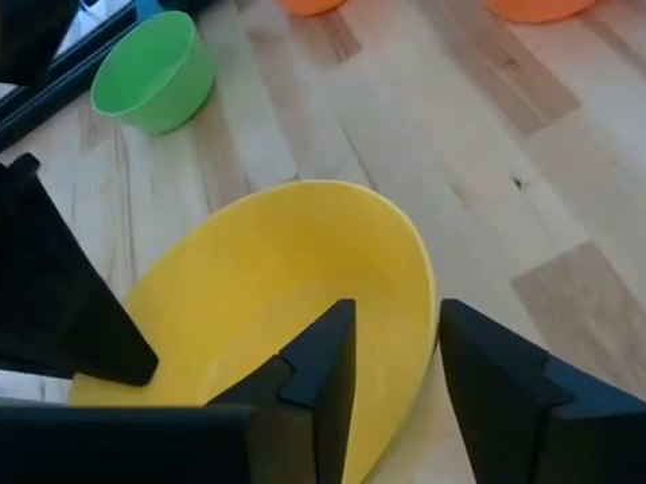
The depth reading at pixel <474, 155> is 26.4cm.
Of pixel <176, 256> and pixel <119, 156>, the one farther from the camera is pixel <119, 156>.
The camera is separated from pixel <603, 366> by 18.7cm.
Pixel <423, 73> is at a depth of 31.1cm.
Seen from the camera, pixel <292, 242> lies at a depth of 15.8cm.
